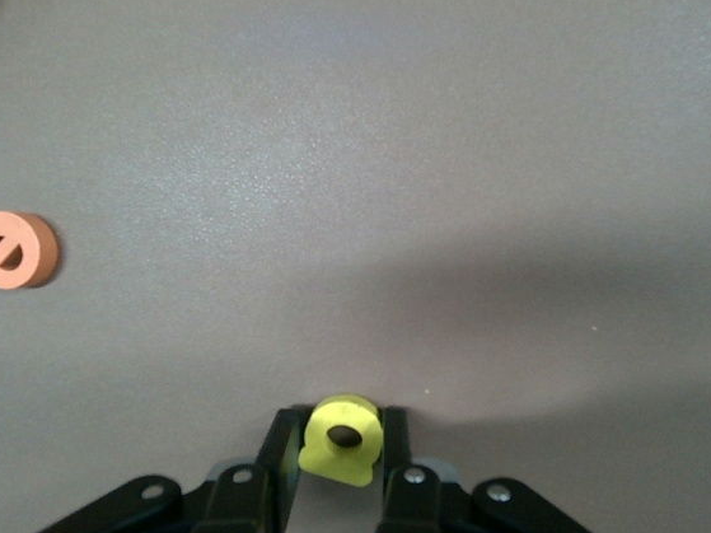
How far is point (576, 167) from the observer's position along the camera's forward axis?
0.472 feet

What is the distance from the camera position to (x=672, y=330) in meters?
0.143

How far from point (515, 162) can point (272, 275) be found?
0.083 m

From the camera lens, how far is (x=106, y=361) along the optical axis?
17.0 centimetres

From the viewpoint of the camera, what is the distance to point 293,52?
15.4 centimetres

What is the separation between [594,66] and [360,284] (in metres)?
0.096

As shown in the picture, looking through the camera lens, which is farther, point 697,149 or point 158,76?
point 158,76

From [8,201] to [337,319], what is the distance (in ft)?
0.394

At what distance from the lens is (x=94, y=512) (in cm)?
10.6

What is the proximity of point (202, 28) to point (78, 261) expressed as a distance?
0.088 metres

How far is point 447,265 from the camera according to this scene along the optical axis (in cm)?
15.1

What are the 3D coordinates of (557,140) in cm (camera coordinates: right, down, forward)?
(6.1, -3.8, 14.4)

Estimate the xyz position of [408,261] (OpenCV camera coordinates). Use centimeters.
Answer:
(1.7, -0.2, 15.3)

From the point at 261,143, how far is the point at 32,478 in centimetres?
14.3

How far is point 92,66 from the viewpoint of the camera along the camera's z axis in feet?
0.536

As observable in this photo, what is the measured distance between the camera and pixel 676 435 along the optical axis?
14.5cm

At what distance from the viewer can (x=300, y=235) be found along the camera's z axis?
0.157 meters

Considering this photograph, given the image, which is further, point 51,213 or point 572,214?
point 51,213

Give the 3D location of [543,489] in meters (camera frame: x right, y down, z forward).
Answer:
(0.059, 0.070, 0.152)

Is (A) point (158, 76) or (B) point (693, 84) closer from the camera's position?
(B) point (693, 84)

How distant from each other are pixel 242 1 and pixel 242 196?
0.061m
